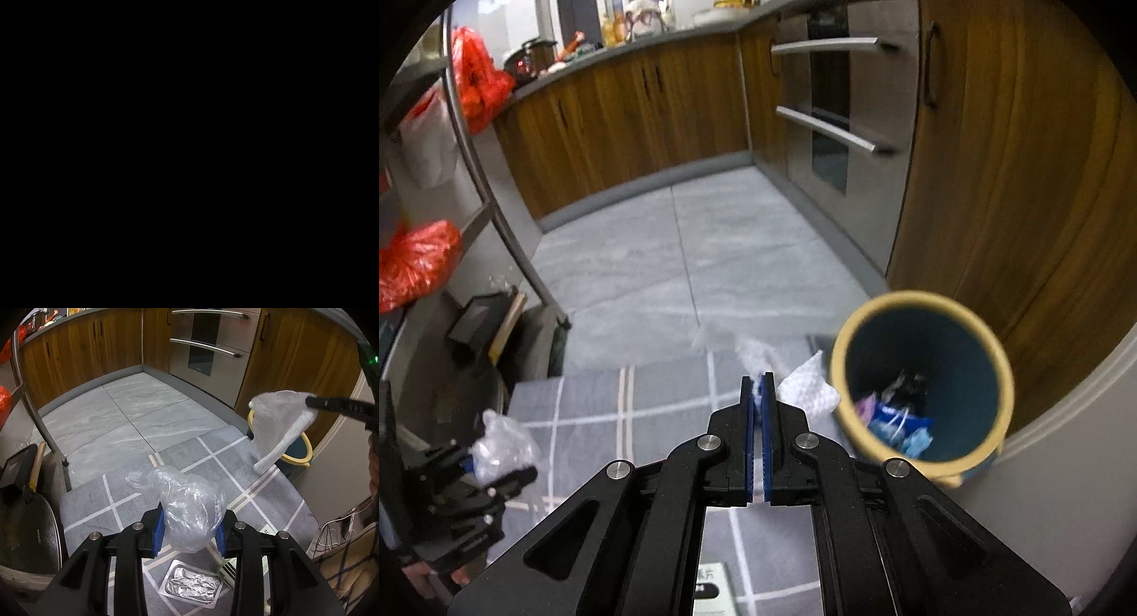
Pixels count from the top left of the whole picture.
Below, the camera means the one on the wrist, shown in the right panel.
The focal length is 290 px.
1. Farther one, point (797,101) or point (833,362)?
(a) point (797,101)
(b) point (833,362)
a
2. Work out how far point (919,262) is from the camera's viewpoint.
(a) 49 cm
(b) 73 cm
a
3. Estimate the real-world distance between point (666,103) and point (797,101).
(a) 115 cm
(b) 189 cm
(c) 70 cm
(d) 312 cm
c
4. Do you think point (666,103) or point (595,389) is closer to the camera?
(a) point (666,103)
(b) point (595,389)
b
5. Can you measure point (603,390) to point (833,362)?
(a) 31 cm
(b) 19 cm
a
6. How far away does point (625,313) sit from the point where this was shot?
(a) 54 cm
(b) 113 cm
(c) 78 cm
c
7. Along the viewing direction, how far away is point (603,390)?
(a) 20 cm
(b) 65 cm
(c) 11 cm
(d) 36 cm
d
